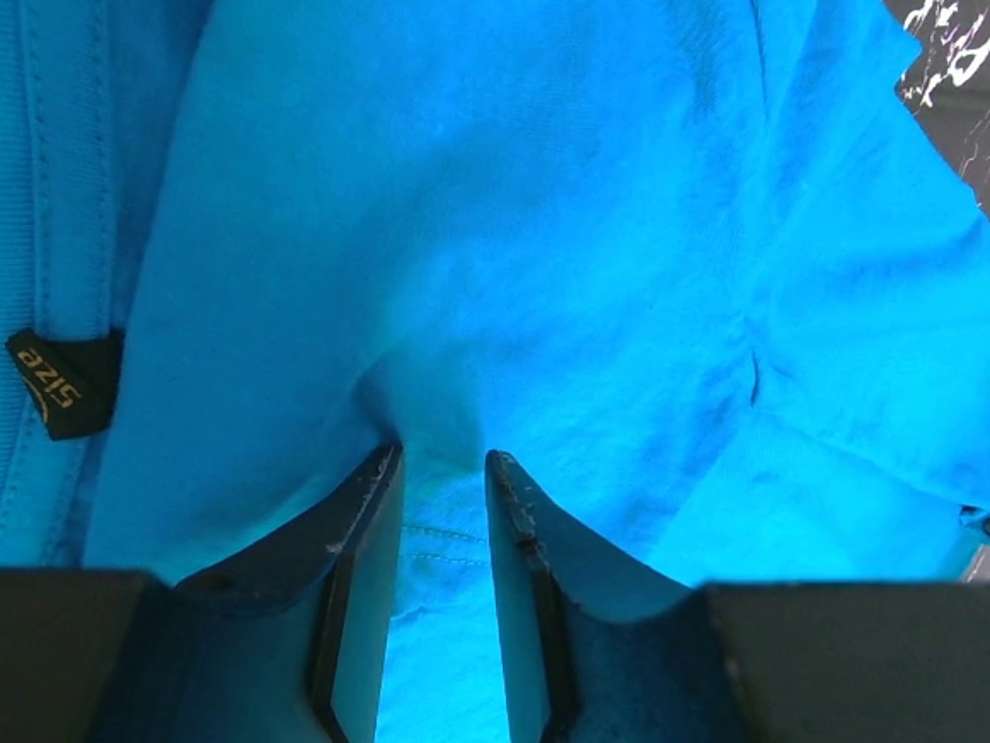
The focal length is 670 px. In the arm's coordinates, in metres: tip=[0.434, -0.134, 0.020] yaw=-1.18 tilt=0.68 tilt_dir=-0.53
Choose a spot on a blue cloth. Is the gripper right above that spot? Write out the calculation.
Blue cloth: pixel (617, 225)
Where the gripper would land: (427, 457)
Gap right in the image ≈ 0.047 m
Gap up in the image ≈ 0.049 m
Image right, in the arm's axes = (cos(yaw), sin(yaw)) = (cos(-1.18), sin(-1.18)) = (0.381, -0.925)
Image up, in the arm's axes = (-sin(yaw), cos(yaw)) = (0.925, 0.381)
Move = gap right · image right + gap up · image up = 0.047 · (0.381, -0.925) + 0.049 · (0.925, 0.381) = (0.063, -0.025) m
Goal = tip + move = (0.434, -0.134) + (0.063, -0.025) = (0.497, -0.159) m
Distance to move = √(0.063² + (-0.025)²) = 0.068 m
Lined up (within 0.02 m)? 0.068 ≥ 0.02, so no
